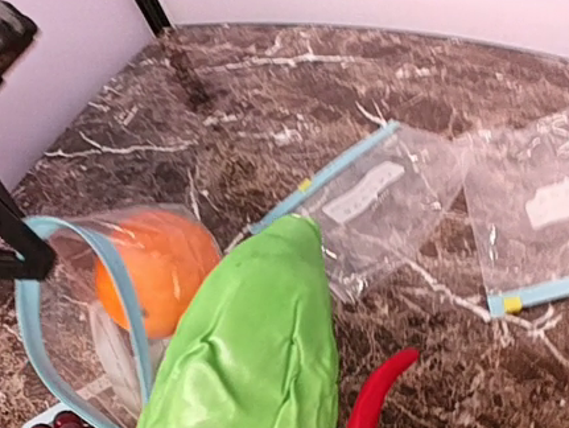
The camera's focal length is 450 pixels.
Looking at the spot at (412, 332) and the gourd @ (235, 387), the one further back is the spot at (412, 332).
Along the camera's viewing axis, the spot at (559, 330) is 305 millimeters out.
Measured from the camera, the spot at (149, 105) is 641 millimeters away.
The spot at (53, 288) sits 211 millimeters from the camera.
